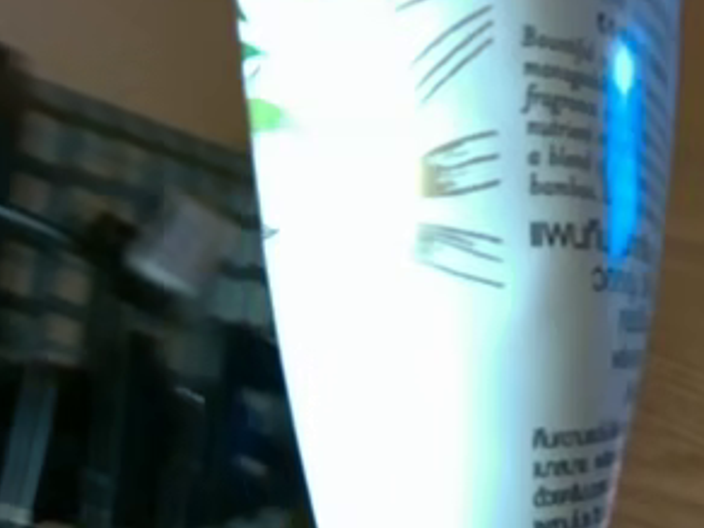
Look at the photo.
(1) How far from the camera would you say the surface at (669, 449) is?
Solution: 33.2cm
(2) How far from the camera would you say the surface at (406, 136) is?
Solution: 6.2cm
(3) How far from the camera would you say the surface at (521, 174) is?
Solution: 6.1cm
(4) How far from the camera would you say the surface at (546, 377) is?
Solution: 6.0cm
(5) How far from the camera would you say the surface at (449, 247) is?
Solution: 6.1cm
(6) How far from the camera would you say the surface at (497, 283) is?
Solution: 6.0cm
